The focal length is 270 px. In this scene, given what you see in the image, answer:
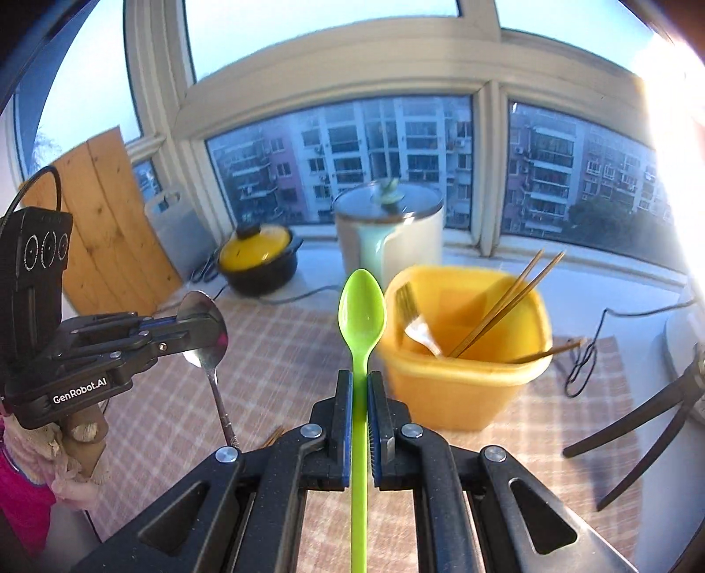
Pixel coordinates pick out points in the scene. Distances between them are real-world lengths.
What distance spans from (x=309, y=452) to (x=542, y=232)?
1.992 ft

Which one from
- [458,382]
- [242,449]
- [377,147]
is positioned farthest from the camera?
[377,147]

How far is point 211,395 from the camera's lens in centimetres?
34.0

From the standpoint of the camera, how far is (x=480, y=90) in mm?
297

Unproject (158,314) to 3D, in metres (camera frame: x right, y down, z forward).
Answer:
(-0.449, 0.018, 0.508)

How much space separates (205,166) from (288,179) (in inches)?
9.58

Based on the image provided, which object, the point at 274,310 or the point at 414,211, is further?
the point at 274,310

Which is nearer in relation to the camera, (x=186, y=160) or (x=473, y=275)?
(x=473, y=275)

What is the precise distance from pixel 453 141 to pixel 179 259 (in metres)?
0.673

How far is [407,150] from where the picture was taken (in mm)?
457

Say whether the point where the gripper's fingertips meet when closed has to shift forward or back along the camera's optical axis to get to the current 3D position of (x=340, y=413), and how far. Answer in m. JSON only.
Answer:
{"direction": "back", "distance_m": 0.042}

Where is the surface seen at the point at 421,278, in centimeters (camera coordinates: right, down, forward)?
(6.4, -2.7, 25.2)

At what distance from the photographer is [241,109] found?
40.8 cm

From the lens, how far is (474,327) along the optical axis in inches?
10.82

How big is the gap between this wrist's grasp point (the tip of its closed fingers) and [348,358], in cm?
23.5

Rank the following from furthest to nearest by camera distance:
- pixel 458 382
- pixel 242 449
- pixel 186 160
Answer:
1. pixel 186 160
2. pixel 242 449
3. pixel 458 382

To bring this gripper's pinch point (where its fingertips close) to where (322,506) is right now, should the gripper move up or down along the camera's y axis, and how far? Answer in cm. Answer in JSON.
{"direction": "down", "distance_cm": 16.6}

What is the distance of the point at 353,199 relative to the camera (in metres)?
0.398

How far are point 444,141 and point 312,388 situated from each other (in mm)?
478

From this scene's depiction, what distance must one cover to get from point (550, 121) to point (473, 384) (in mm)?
491

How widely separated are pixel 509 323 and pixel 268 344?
331mm

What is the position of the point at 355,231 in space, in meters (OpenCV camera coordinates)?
(0.002, -0.098, 0.342)

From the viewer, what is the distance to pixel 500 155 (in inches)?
14.34

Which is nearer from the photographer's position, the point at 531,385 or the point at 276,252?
the point at 531,385

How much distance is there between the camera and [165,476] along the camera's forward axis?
9.54 inches

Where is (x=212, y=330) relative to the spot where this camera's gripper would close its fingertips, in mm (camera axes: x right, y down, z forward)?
(-87, -22, 19)

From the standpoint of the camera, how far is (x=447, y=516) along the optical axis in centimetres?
4.5
